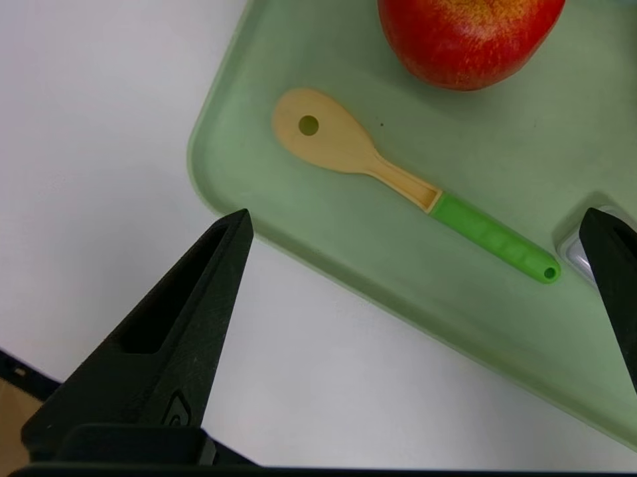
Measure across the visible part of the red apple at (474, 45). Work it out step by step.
True size ≈ 5.9 cm
Edge pixels: (389, 45), (540, 45)
Size in pixels = 540 - 389 = 151 px
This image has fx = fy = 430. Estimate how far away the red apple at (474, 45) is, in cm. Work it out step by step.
Distance = focal length * true size / size in pixels = 430 * 5.9 / 151 = 16.8 cm
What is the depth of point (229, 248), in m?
0.102
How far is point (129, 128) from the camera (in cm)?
25.0
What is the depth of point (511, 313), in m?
0.237
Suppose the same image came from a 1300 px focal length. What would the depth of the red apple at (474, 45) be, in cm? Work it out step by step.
Distance = focal length * true size / size in pixels = 1300 * 5.9 / 151 = 50.8 cm
